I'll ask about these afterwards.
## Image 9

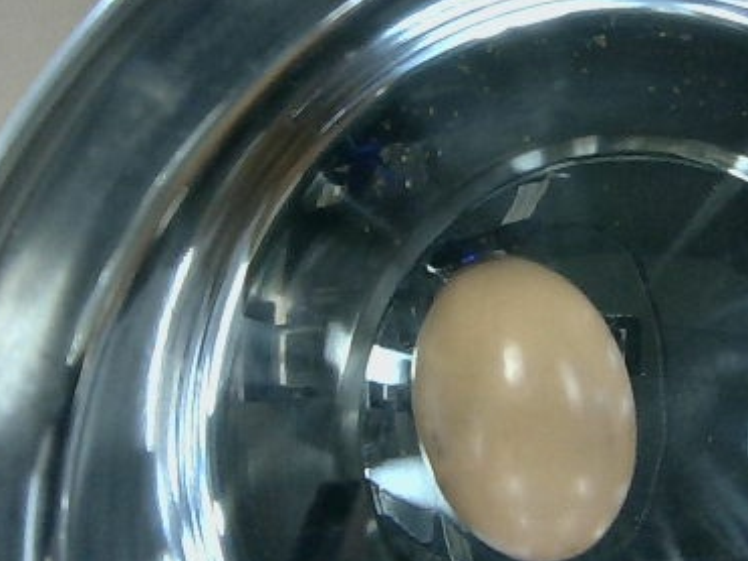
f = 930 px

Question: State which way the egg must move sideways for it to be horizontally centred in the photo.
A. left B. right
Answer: A. left

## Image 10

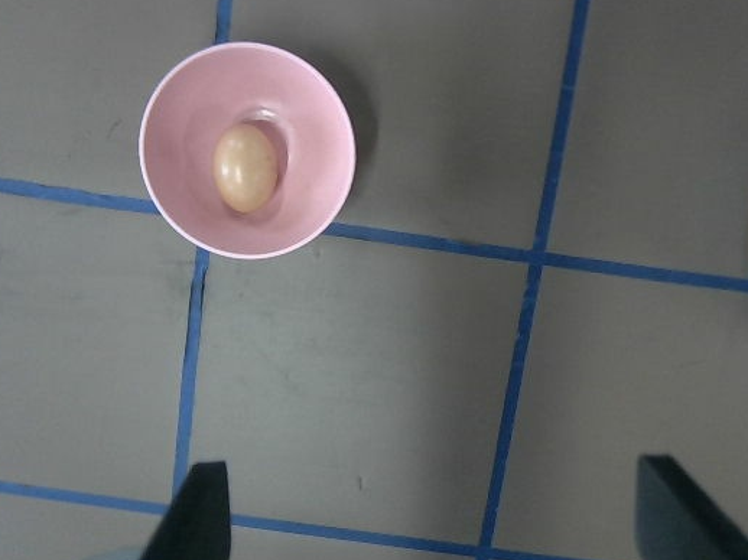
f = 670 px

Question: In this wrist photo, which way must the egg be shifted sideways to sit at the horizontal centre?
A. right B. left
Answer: A. right

